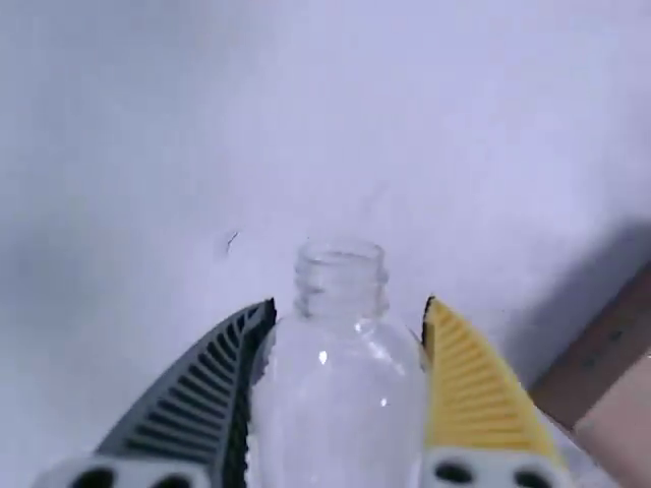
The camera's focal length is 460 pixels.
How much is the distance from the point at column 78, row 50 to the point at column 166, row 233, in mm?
115 mm
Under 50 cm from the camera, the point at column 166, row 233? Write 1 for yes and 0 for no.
1
